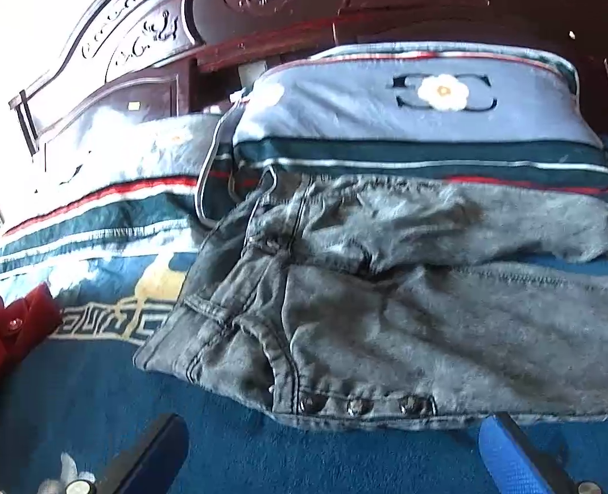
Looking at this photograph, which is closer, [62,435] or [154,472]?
[154,472]

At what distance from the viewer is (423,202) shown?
0.424 m

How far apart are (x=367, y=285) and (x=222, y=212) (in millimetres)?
257

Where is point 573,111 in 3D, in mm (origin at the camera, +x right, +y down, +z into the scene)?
(459, -271, 451)

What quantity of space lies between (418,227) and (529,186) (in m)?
0.237

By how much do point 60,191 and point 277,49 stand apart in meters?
0.574

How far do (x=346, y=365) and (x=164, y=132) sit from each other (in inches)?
21.82

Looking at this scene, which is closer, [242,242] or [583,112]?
[242,242]

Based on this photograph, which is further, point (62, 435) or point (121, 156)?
point (121, 156)

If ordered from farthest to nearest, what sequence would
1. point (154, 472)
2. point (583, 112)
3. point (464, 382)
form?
point (583, 112)
point (464, 382)
point (154, 472)

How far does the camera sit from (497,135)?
467 millimetres

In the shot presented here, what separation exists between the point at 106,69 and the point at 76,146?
271 millimetres

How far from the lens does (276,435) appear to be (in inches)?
8.08

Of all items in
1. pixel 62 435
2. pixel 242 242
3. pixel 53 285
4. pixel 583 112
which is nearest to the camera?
pixel 62 435

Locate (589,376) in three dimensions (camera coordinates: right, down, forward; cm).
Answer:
(21.4, 8.7, 18.3)

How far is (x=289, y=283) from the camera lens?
0.963 ft

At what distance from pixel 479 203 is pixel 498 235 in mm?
91

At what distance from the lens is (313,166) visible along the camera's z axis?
521mm

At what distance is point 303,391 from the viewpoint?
0.209m

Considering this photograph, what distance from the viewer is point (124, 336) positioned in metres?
0.325

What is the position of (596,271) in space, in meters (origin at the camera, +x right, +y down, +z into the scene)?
(0.316, 0.010, 0.283)

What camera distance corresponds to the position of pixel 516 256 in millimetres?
324

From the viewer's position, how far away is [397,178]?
48.5 cm
